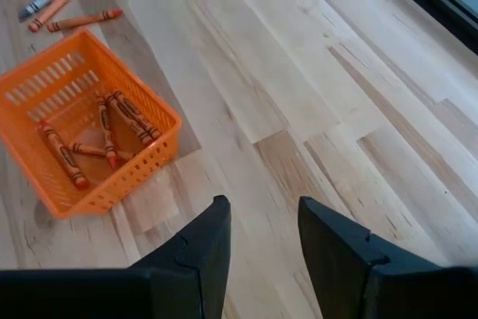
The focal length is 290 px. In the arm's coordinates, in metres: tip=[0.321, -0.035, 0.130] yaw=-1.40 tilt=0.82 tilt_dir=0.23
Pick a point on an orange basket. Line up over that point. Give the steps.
Orange basket: at (46, 91)
Spot straight below the gripper: (264, 258)
Gap right in the picture ≈ -0.208 m
Gap up in the picture ≈ 0.148 m
Picture right, in the arm's axes = (cos(yaw), sin(yaw)) = (cos(-1.40), sin(-1.40)) = (0.170, -0.985)
Picture up, in the arm's axes = (-sin(yaw), cos(yaw)) = (0.985, 0.170)
Move = gap right × picture right + gap up × picture up = -0.208 × (0.170, -0.985) + 0.148 × (0.985, 0.170) = (0.110, 0.230) m
Goal = tip + move = (0.321, -0.035) + (0.110, 0.230) = (0.431, 0.195) m
Length of the move = √(0.110² + 0.230²) = 0.255 m
Lined up before the move (within 0.02 m)? 0.255 ≥ 0.02, so no
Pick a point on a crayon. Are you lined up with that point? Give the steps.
Crayon: at (65, 160)
Spot straight below the gripper: (264, 258)
Gap right in the picture ≈ -0.183 m
Gap up in the picture ≈ 0.083 m
Picture right, in the arm's axes = (cos(yaw), sin(yaw)) = (cos(-1.40), sin(-1.40)) = (0.170, -0.985)
Picture up, in the arm's axes = (-sin(yaw), cos(yaw)) = (0.985, 0.170)
Move = gap right × picture right + gap up × picture up = -0.183 × (0.170, -0.985) + 0.083 × (0.985, 0.170) = (0.051, 0.194) m
Goal = tip + move = (0.321, -0.035) + (0.051, 0.194) = (0.372, 0.159) m
Length of the move = √(0.051² + 0.194²) = 0.201 m
Lined up (within 0.02 m)? 0.201 ≥ 0.02, so no
